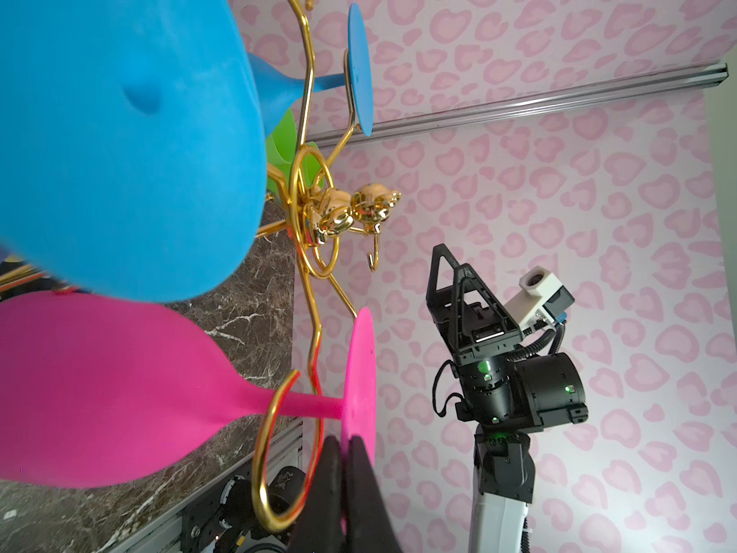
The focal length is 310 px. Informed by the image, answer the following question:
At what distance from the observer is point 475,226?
811 mm

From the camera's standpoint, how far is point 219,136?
68 mm

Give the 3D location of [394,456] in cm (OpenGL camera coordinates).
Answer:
(6.2, -42.0, -78.2)

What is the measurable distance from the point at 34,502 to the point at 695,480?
1048mm

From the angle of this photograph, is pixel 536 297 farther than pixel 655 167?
No

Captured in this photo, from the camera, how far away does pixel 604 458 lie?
705 mm

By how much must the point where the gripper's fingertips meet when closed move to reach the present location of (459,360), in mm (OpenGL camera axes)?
(105, -34, -251)

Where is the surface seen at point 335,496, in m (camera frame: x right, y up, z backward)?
(-0.008, -0.046, -0.069)

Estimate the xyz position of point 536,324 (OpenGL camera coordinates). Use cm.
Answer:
(18.7, -5.0, -36.8)

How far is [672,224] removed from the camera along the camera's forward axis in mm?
734

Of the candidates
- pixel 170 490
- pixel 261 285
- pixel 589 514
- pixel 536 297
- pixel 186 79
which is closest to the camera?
pixel 186 79

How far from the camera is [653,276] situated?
0.73 meters

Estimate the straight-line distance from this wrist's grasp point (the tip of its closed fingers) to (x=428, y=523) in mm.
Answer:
835

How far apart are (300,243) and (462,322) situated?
232 millimetres

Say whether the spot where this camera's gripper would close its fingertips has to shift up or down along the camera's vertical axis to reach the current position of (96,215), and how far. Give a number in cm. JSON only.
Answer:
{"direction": "up", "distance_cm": 6.0}

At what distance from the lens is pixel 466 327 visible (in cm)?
33.7

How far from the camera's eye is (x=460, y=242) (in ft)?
2.67

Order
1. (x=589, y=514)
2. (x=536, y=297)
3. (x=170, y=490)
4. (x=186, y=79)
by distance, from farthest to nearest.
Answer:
(x=589, y=514) → (x=170, y=490) → (x=536, y=297) → (x=186, y=79)

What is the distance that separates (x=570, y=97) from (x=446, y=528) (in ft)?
3.22

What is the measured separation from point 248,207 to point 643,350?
904 millimetres

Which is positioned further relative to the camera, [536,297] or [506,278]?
[506,278]

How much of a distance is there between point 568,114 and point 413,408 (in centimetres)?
76.8

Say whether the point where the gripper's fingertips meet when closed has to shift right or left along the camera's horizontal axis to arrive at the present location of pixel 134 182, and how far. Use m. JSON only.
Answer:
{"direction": "left", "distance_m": 0.032}

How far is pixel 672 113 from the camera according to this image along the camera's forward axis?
750 millimetres

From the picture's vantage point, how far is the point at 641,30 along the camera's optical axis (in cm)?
63.7

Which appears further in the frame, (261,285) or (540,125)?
(540,125)

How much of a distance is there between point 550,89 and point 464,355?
2.372ft
